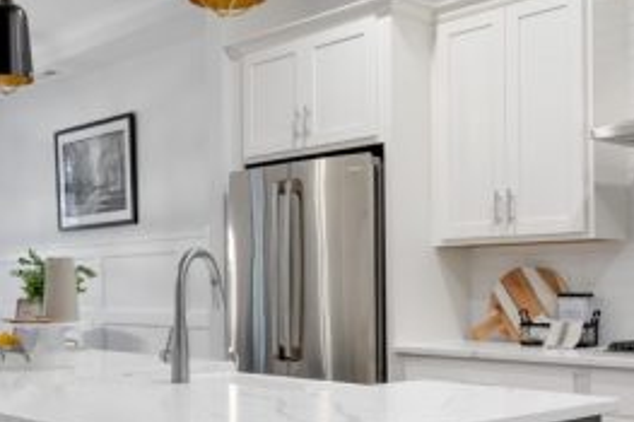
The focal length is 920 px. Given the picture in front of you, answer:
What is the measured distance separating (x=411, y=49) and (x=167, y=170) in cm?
245

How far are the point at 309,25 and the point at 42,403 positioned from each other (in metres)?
2.68

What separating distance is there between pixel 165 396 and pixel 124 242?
171 inches

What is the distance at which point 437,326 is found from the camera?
4.14 meters

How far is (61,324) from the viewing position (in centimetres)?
284

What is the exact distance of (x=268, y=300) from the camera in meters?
4.22

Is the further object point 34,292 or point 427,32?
point 34,292

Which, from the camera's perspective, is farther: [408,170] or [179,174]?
[179,174]

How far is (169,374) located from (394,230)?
1.60m

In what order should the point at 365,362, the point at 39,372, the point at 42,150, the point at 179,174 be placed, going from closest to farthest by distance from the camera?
the point at 39,372, the point at 365,362, the point at 179,174, the point at 42,150

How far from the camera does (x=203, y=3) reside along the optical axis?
2337 millimetres

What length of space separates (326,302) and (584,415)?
1988 millimetres

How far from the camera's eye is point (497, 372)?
3.63 m

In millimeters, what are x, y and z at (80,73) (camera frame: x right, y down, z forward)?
(-1774, -1035, 6779)

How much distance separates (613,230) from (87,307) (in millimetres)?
4062

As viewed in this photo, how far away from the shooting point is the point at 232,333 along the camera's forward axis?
4362mm

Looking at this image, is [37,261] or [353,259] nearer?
[353,259]

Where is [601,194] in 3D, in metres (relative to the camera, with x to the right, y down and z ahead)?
(1.05, -0.06, 3.66)

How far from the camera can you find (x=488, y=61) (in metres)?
3.94

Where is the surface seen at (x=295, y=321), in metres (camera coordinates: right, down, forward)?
(-0.10, 0.49, 4.11)

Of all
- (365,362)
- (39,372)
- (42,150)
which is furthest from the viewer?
(42,150)

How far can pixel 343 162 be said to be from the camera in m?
4.05

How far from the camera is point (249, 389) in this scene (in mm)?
2303
